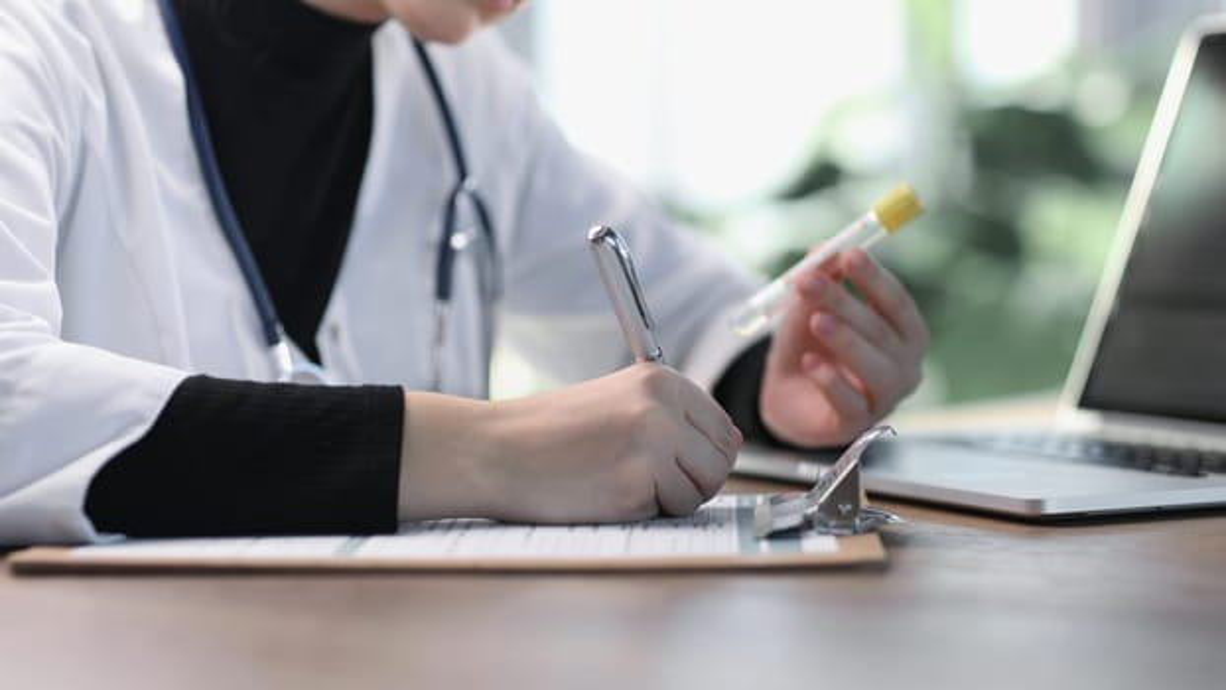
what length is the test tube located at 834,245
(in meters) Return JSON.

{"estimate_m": 0.126}

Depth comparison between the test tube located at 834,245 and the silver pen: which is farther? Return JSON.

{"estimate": "test tube"}

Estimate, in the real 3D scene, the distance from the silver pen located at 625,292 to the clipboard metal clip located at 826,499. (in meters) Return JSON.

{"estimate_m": 0.141}

